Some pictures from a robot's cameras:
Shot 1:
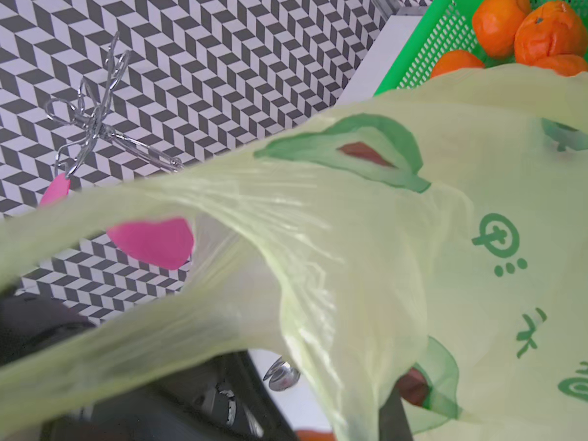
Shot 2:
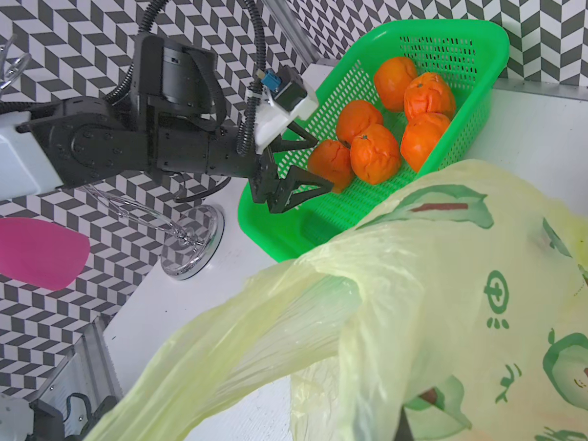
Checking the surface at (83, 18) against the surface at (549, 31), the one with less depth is the surface at (549, 31).
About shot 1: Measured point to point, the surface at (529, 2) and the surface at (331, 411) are 50.1 cm apart.
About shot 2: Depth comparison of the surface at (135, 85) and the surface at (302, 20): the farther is the surface at (302, 20).
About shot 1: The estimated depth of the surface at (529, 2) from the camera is 36.1 cm.
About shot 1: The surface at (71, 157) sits 64.6 cm from the camera.
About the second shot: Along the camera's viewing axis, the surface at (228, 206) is 68.4 cm out.
